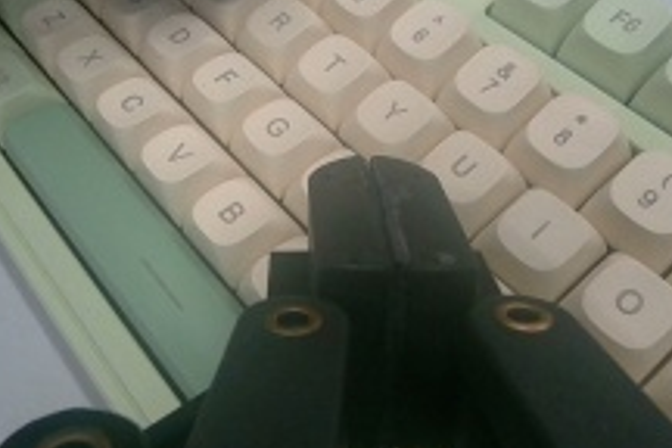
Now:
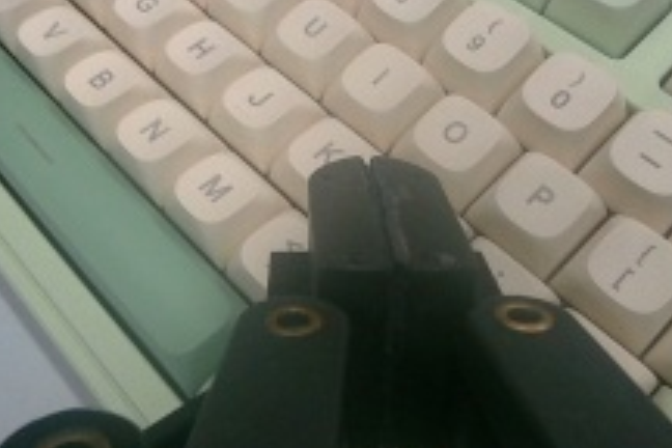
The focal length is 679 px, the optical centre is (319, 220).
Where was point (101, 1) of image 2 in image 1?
[227, 120]
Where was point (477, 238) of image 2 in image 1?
hidden
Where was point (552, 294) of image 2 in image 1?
out of view
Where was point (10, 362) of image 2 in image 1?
out of view
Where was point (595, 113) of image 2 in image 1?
out of view
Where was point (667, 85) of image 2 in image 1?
out of view
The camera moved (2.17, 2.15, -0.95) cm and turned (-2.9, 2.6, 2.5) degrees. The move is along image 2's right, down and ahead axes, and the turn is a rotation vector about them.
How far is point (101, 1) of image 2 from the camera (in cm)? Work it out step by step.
Match in image 1: (227, 120)
Lens distortion: small
Corrected for the turn = (227, 120) rotated by (2.9, -2.6, -2.5) degrees = (189, 89)
Parallax in x = 189 - 101 = 88 px
Pixels from centre = 189 - 319 = -130 px
Depth = (focal length × move right - pixels from centre × move ahead) / parallax = (679 × 2.17 - (-130) × (-0.95)) / 88 = (1473.43 - 123.5) / 88 = 1349.93 / 88 = 15.3 cm
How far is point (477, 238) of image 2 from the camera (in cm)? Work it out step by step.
Match in image 1: hidden, so can't triangulate
Depth ≈ 11.8 cm
